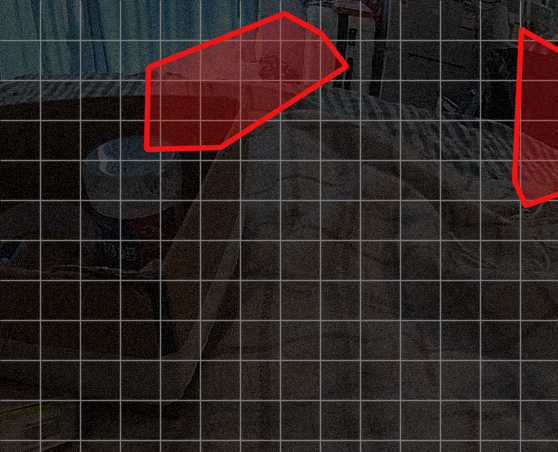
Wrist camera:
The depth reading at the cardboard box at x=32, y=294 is 18cm.
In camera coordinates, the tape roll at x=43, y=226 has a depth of 34cm.
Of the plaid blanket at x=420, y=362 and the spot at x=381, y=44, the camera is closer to the plaid blanket at x=420, y=362.
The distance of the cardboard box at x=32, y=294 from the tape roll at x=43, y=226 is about 18cm.
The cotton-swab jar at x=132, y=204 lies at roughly 28cm from the camera.
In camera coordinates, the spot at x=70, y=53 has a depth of 222cm.
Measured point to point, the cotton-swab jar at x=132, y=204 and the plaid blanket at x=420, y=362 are 20cm apart.
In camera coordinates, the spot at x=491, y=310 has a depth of 28cm.
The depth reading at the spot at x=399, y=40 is 187cm.
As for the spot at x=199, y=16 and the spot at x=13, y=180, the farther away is the spot at x=199, y=16.
